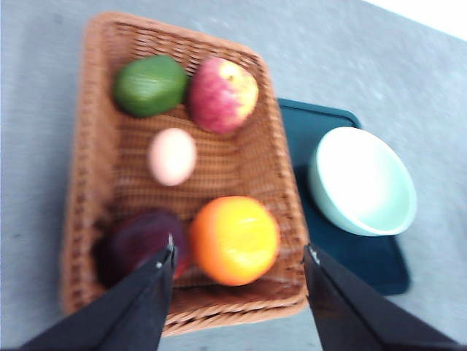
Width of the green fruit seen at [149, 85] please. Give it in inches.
2.1 inches
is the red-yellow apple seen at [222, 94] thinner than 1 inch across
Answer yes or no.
no
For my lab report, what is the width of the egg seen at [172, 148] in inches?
1.7 inches
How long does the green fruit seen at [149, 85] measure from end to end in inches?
3.0 inches
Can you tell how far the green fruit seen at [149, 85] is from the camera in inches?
12.4 inches
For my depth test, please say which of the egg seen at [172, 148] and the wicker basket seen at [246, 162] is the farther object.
the wicker basket
